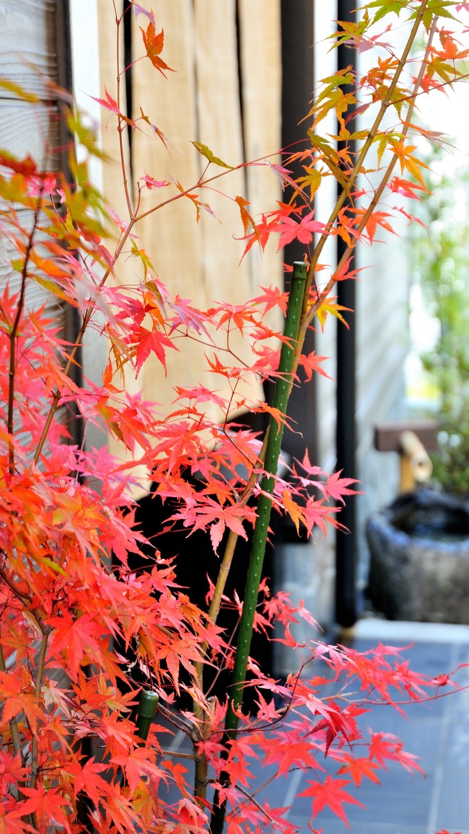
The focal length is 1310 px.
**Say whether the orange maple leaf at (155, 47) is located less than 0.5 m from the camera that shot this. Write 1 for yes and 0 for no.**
0

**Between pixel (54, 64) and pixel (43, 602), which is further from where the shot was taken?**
pixel (54, 64)

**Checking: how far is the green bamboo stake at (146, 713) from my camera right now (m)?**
Looks like 1.22 m.

